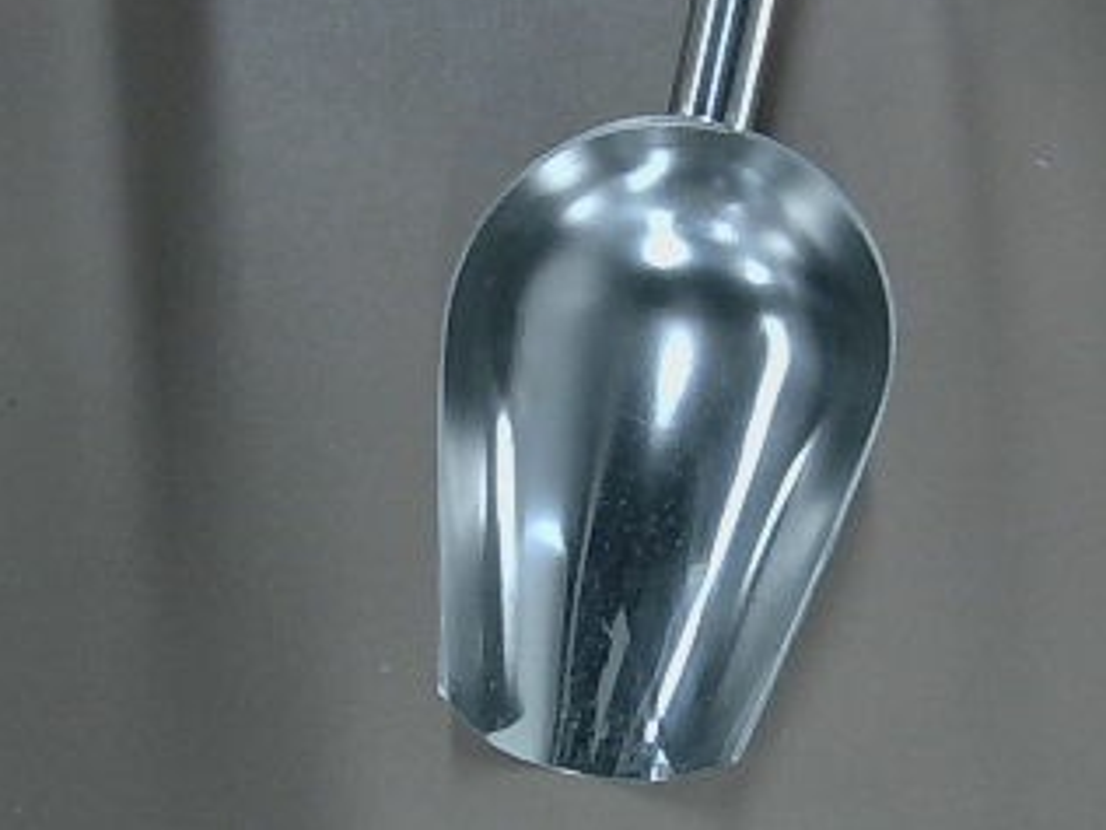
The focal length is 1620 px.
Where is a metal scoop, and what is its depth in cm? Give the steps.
Pixel: (670, 495)
Edges: (471, 242), (881, 255)
Span in pixels = √((881 - 471)² + (255 - 242)²) = 410 px
True span ≈ 8.7 cm
Distance = focal length × true span / span in pixels = 1620 × 8.7 / 410 = 34.4 cm
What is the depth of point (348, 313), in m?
0.387
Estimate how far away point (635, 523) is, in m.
0.352
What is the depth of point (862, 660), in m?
0.380
